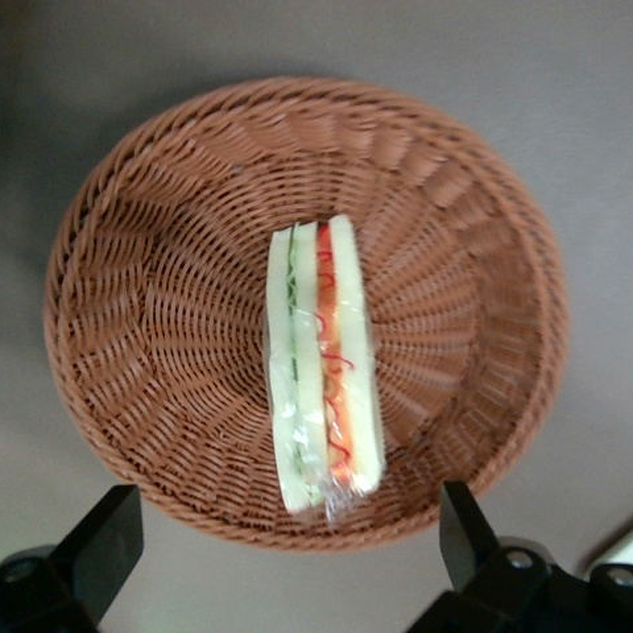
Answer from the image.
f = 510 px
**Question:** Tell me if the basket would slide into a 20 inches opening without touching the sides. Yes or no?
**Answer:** Yes.

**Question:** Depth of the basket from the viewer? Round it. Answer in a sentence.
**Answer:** The estimated depth of the basket from the camera is 12 inches.

